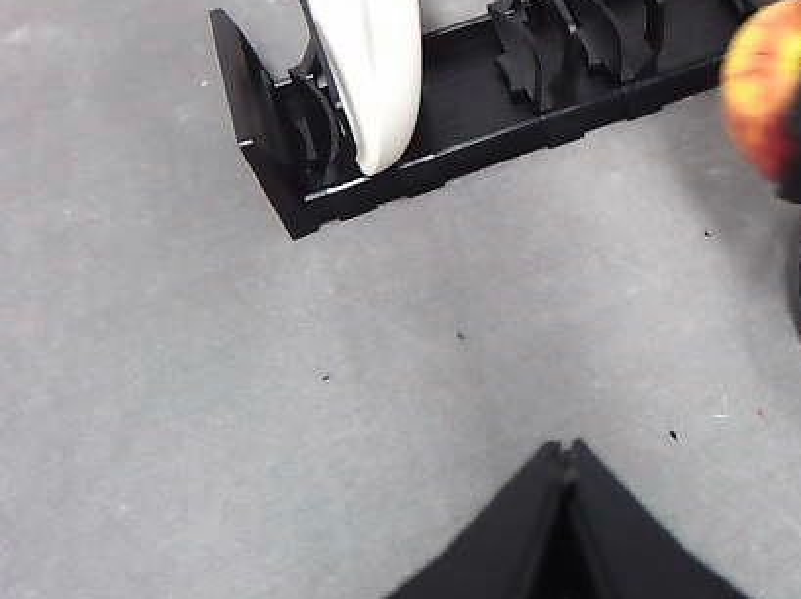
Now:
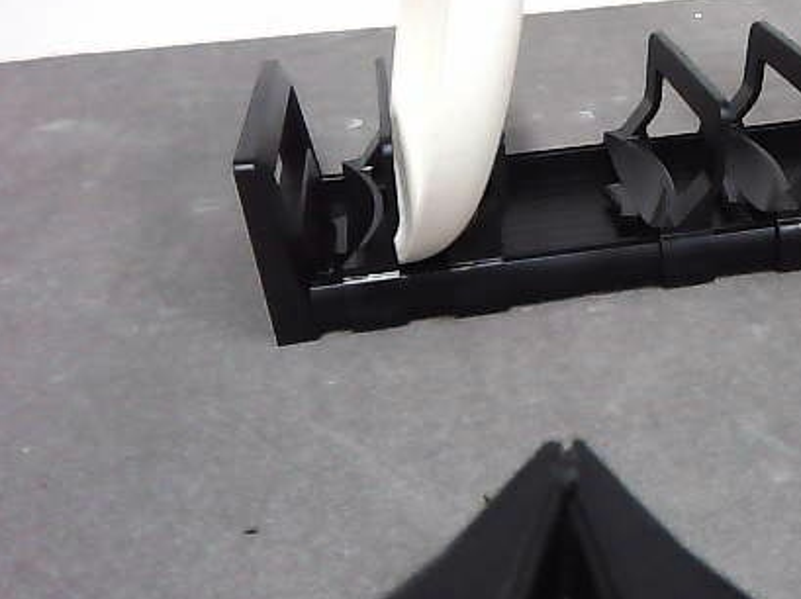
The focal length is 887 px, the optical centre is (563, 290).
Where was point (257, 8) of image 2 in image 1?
out of view
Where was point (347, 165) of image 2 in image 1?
[293, 73]
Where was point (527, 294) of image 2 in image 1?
[455, 171]
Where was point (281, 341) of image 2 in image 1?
[293, 236]
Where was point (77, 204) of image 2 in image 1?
[82, 126]
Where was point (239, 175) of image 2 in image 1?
[246, 150]
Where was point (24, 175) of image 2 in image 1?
[21, 99]
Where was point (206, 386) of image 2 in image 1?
[257, 280]
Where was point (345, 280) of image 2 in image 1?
[327, 190]
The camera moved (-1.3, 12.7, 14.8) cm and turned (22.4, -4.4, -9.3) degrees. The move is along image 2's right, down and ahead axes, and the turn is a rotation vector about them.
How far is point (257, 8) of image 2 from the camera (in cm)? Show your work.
In image 1: out of view, so can't triangulate
Estimated depth ≈ 69.9 cm
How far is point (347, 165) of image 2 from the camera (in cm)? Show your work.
In image 1: (293, 73)
Lens distortion: small
With the camera's turn undone = (293, 73) rotated by (-22.4, 4.4, 9.3) degrees = (381, 391)
Disparity in y = 391 − 165 = 226 px
Pixels from centre = 391 − 290 = 101 px
Depth = (focal length × move down − pixels from centre × move ahead) / disparity = (887 × 12.7 − 101 × 14.8) / 226 = (11264.9 − 1494.8) / 226 = 9770.1 / 226 = 43.2 cm
